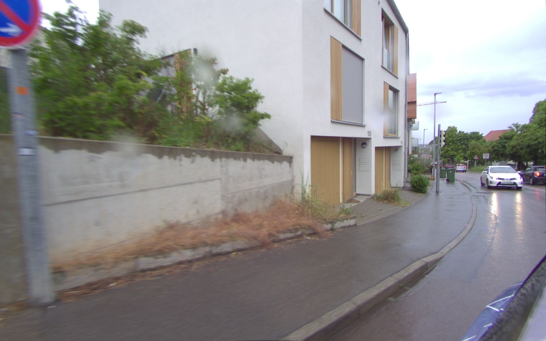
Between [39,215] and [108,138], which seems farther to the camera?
[108,138]

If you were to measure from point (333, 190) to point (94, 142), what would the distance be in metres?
7.19

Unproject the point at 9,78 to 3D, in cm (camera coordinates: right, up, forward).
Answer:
(-354, 117, 385)

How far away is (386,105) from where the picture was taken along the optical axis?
1253 centimetres

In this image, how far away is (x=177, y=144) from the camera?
4.62 meters

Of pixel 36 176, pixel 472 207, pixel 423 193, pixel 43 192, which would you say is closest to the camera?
pixel 43 192

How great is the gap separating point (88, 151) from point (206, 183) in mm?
1852

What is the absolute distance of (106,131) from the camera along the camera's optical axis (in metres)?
3.90

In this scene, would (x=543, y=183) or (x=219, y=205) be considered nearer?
(x=219, y=205)

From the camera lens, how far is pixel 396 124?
14712 mm

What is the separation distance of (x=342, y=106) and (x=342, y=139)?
1260 millimetres

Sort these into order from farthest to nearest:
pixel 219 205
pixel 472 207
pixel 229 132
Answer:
1. pixel 472 207
2. pixel 229 132
3. pixel 219 205

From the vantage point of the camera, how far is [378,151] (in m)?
12.6

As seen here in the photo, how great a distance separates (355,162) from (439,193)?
7.12 meters

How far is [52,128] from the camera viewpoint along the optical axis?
3.74m

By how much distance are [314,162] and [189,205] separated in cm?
429

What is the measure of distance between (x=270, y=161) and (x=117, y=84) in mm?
3402

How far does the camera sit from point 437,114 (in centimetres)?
2753

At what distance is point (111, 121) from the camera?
154 inches

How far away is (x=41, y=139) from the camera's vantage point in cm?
289

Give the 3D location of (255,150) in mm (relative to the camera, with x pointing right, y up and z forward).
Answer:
(-327, 378, 6642)

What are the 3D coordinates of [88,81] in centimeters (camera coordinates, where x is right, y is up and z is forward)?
(-268, 122, 418)

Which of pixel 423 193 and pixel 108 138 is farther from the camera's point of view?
pixel 423 193
